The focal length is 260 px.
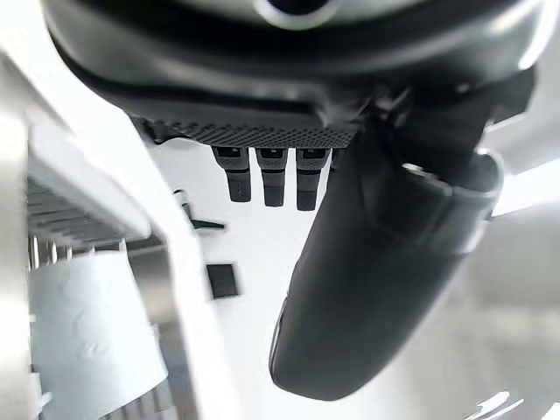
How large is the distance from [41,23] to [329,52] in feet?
0.883

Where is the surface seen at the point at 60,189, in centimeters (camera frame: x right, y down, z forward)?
(-15.1, -2.1, 16.9)

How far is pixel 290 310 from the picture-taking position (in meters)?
0.072

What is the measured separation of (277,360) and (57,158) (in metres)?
0.200

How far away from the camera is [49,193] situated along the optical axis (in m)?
0.161

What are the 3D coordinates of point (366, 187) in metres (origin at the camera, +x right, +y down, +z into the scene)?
(0.014, -0.007, 0.049)

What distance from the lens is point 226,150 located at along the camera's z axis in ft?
0.379

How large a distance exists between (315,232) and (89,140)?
0.290 m

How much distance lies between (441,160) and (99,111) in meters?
0.365

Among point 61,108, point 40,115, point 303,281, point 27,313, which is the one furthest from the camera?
point 61,108

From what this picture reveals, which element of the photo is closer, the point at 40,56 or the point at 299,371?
the point at 299,371

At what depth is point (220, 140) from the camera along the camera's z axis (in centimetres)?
8.1

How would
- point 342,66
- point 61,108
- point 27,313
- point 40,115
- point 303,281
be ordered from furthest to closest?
point 61,108, point 40,115, point 27,313, point 303,281, point 342,66

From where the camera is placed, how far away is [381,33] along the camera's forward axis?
3.8 centimetres

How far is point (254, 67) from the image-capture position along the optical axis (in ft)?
0.141

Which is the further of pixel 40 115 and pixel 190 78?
pixel 40 115

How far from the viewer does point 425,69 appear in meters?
0.042

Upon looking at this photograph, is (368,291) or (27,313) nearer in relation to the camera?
(368,291)

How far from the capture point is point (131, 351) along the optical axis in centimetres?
23.2

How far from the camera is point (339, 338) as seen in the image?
0.207ft

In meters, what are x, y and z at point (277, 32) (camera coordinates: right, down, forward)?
(-0.002, -0.028, 0.039)

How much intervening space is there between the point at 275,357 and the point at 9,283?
0.402 feet

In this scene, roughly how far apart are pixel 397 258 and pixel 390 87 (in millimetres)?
31
